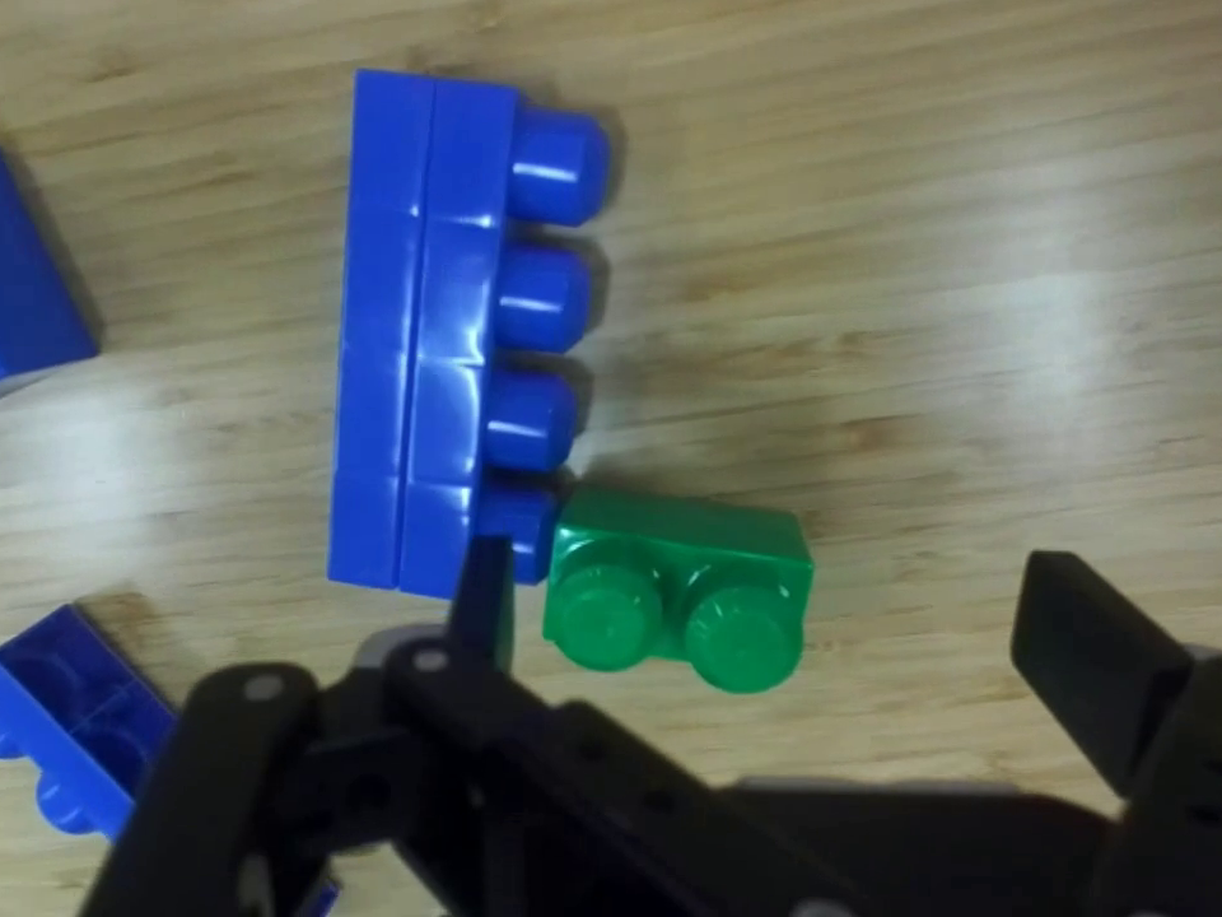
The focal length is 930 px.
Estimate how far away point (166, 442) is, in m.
0.274
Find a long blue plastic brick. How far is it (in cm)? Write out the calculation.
Pixel: (392, 93)
Edge pixels: (357, 583), (396, 74)
Size in pixels = √((396 − 357)² + (583 − 74)²) = 510 px
Physical size ≈ 12.4 cm
Depth = focal length × physical size / size in pixels = 930 × 12.4 / 510 = 22.6 cm
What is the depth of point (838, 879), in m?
0.075
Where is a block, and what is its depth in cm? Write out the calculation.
Pixel: (681, 577)
Edge pixels: (551, 572), (804, 608)
Size in pixels = √((804 − 551)² + (608 − 572)²) = 256 px
Physical size ≈ 6.1 cm
Depth = focal length × physical size / size in pixels = 930 × 6.1 / 256 = 22.2 cm
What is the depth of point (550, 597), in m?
0.225
